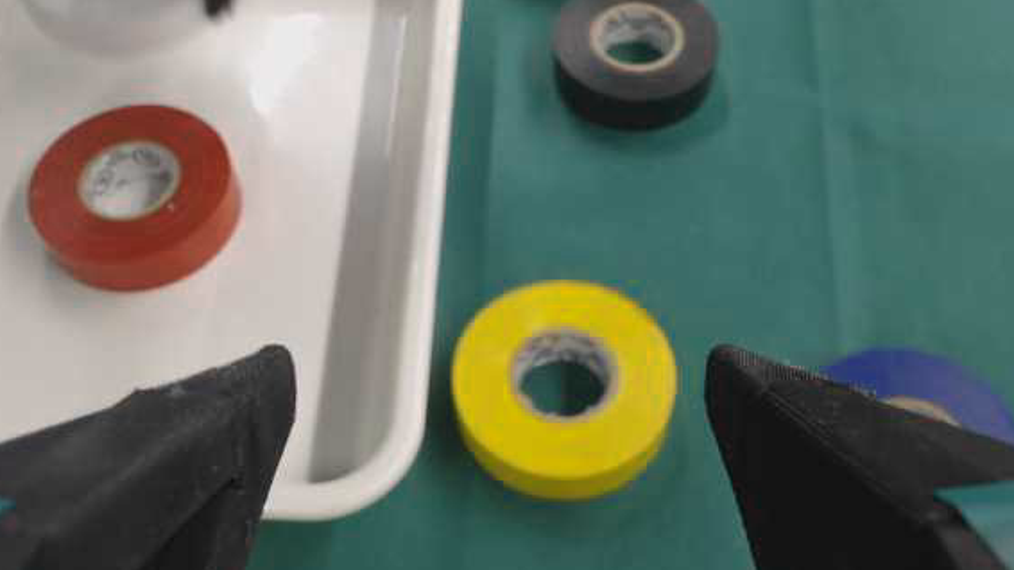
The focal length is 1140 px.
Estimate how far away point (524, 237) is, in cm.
43.3
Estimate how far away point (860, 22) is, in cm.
48.8
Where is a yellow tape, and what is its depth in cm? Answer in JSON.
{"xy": [577, 457], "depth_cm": 36.6}
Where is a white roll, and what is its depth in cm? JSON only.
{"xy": [99, 9], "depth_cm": 40.4}
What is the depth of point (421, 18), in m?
0.47
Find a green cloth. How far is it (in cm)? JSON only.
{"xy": [867, 189], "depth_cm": 44.2}
